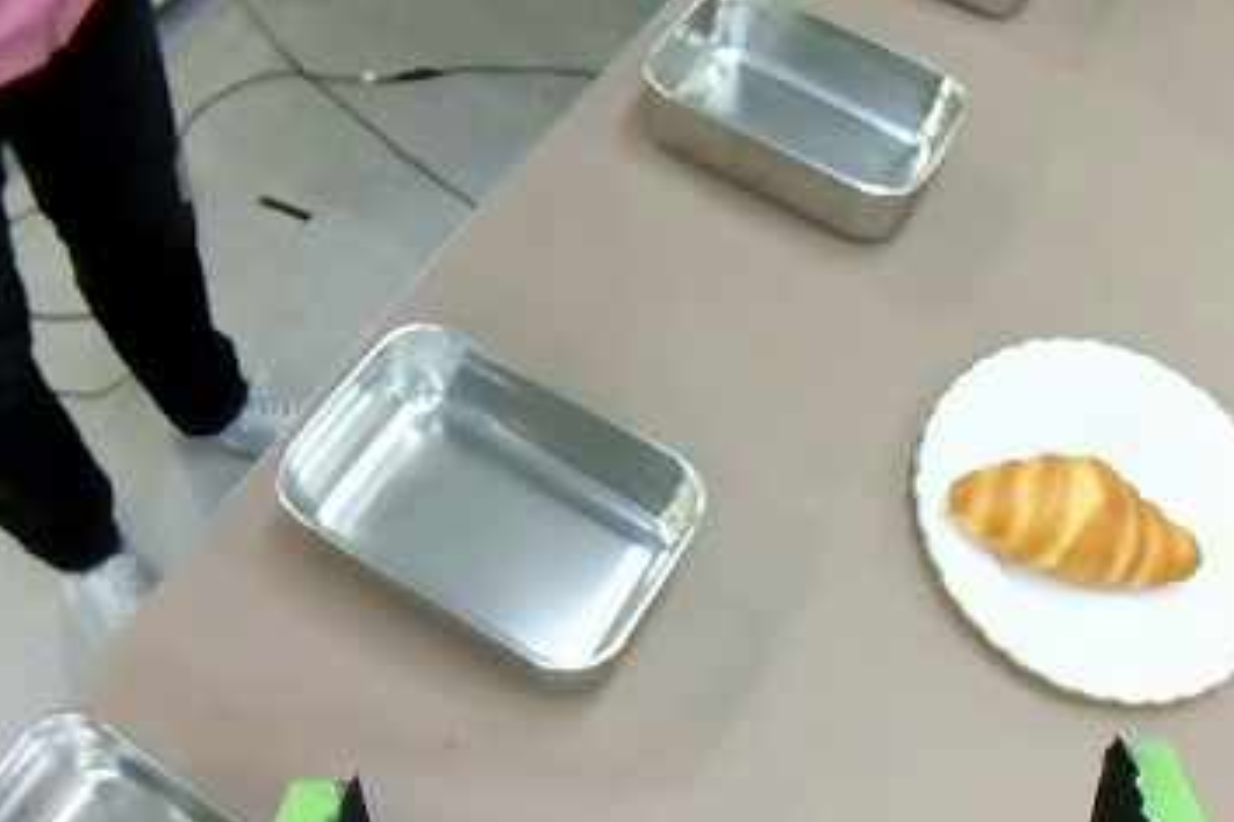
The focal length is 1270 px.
Is the width of the bread at pixel x=1061, y=513 above 6 in?
1: No
2: Yes
Answer: 1: No
what depth is the bread at pixel x=1061, y=513 at
1: 235.5 in
2: 110.9 in
3: 52.2 in
4: 24.6 in
Answer: 4: 24.6 in
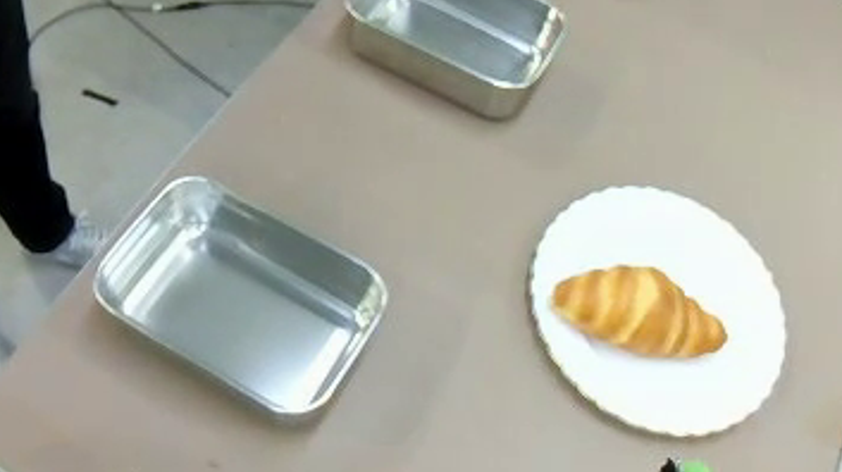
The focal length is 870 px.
what depth is the bread at pixel x=630, y=306 at
1: 24.6 in
2: 46.8 in
Answer: 1: 24.6 in
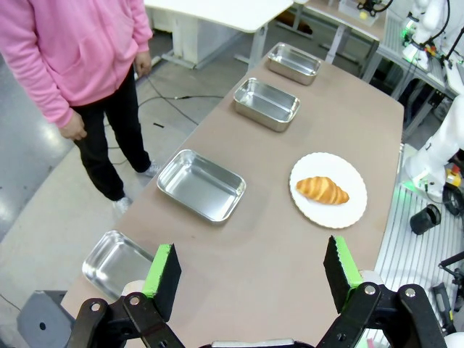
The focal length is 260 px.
what depth is the bread at pixel x=320, y=188 at
1: 24.6 in
2: 51.2 in
3: 106.5 in
Answer: 1: 24.6 in
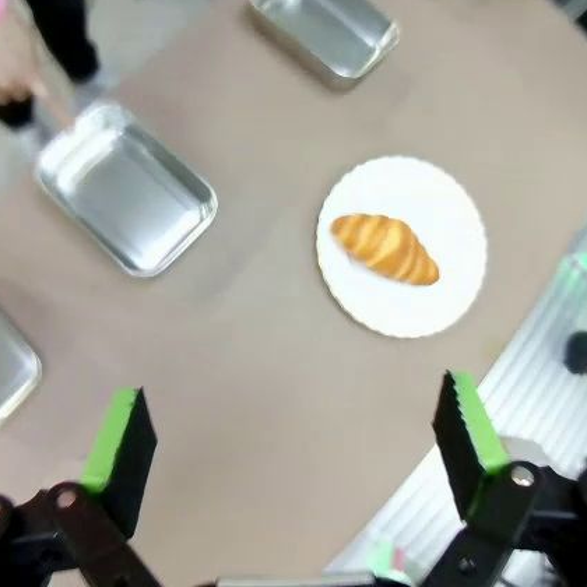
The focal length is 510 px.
what depth is the bread at pixel x=383, y=243 at
1: 22.1 in
2: 36.7 in
3: 13.3 in
Answer: 1: 22.1 in
